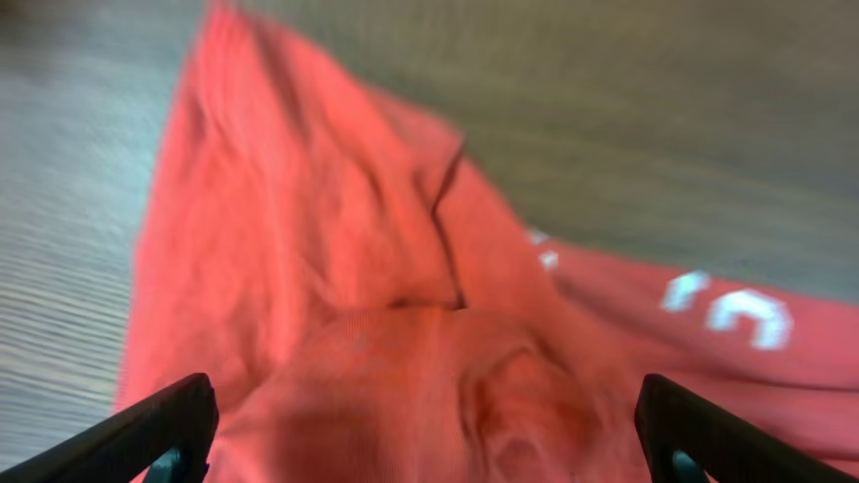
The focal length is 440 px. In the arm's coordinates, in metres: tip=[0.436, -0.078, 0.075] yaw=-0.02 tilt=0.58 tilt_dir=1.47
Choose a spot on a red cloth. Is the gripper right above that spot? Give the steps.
Red cloth: pixel (424, 346)
Going straight down, the gripper lands at: (415, 351)
Gap right in the image ≈ 0.004 m
Gap up in the image ≈ 0.001 m
Image right, in the arm's axes = (cos(yaw), sin(yaw)) = (cos(-0.02), sin(-0.02)) = (1.000, -0.020)
Image up, in the arm's axes = (-sin(yaw), cos(yaw)) = (0.020, 1.000)
Move = gap right × image right + gap up × image up = 0.004 × (1.000, -0.020) + 0.001 × (0.020, 1.000) = (0.004, 0.001) m
Goal = tip + move = (0.436, -0.078) + (0.004, 0.001) = (0.440, -0.077) m
Distance to move = √(0.004² + 0.001²) = 0.004 m
Lined up (within 0.02 m)? 0.004 < 0.02, so yes
